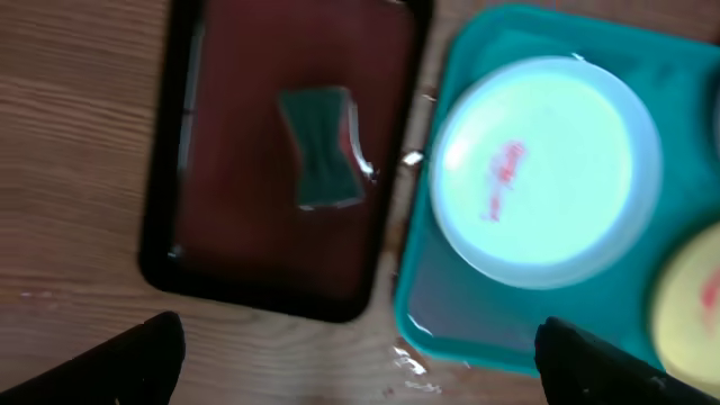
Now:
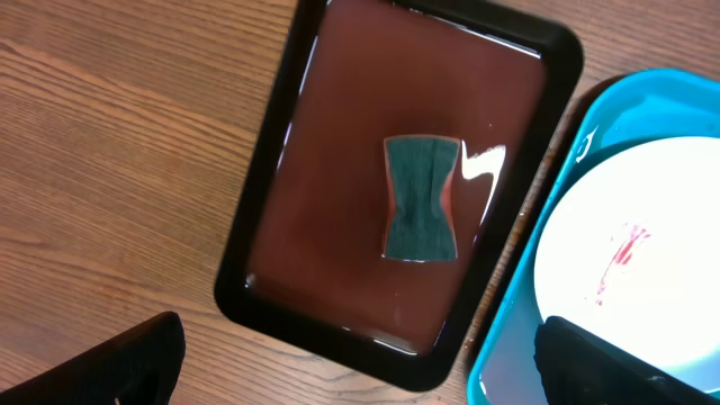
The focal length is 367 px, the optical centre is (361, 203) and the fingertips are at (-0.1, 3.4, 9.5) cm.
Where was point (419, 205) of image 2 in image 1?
[319, 152]
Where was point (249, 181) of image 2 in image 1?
[155, 157]
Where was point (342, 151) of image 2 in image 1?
[242, 116]
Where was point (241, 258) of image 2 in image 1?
[165, 233]
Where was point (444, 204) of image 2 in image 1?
[342, 147]
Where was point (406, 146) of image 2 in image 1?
[299, 101]
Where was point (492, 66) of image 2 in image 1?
[365, 18]
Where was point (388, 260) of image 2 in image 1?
[305, 211]
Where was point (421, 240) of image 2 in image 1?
[327, 184]
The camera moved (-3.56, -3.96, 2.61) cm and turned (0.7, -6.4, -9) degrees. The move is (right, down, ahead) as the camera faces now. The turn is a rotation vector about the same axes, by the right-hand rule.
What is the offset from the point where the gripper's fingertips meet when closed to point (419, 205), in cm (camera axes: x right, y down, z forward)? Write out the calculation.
In image 1: (319, 152)
Lens distortion: small
Corrected for the turn = (319, 152) rotated by (-0.7, 6.4, 9) degrees = (368, 154)
Parallax in x = 368 − 419 = -51 px
Pixels from centre = 368 − 361 = 7 px
Depth = (focal length × move right − pixels from centre × move ahead) / parallax = (367 × (-3.56) − 7 × 2.61) / (-51) = (-1306.52 − 18.27) / (-51) = -1324.79 / (-51) = 26.0 cm
Right of the camera = (x − centre x) × depth / focal length = (419 − 361) × 26.0 / 367 = 4.1 cm
Down from the camera = (y − centre y) × depth / focal length = (205 − 203) × 26.0 / 367 = 0.1 cm
From the fingertips = (right, down, depth) − fingertips = (4.1, 0.1, 26.0) − (-0.1, 3.4, 9.5) = (4.2, -3.3, 16.5) cm
Between the fingers? no
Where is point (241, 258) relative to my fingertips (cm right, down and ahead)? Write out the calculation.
In image 1: (165, 233)
Lens distortion: small
Corrected for the turn = (165, 233) rotated by (-0.7, 6.4, 9) degrees = (212, 209)
Parallax in y = 209 − 258 = -49 px
Pixels from centre = 209 − 203 = 6 px
Depth = (focal length × move down − pixels from centre × move ahead) / parallax = (367 × (-3.96) − 6 × 2.61) / (-49) = (-1453.32 − 15.66) / (-49) = -1468.98 / (-49) = 30.0 cm
Right of the camera = (x − centre x) × depth / focal length = (241 − 361) × 30.0 / 367 = -9.8 cm
Down from the camera = (y − centre y) × depth / focal length = (258 − 203) × 30.0 / 367 = 4.5 cm
From the fingertips = (right, down, depth) − fingertips = (-9.8, 4.5, 30.0) − (-0.1, 3.4, 9.5) = (-9.7, 1.1, 20.5) cm
Between the fingers? no
